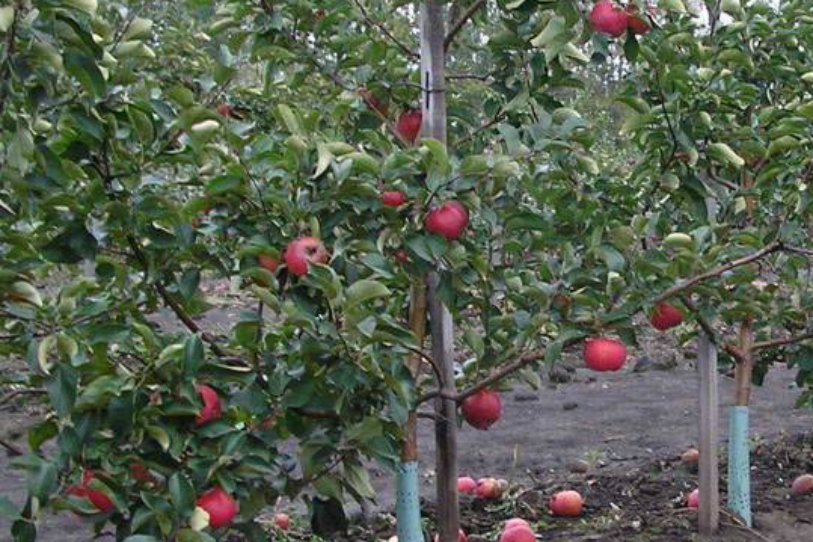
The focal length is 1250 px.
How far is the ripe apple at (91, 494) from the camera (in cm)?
274.4
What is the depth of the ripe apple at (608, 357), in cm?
329.5
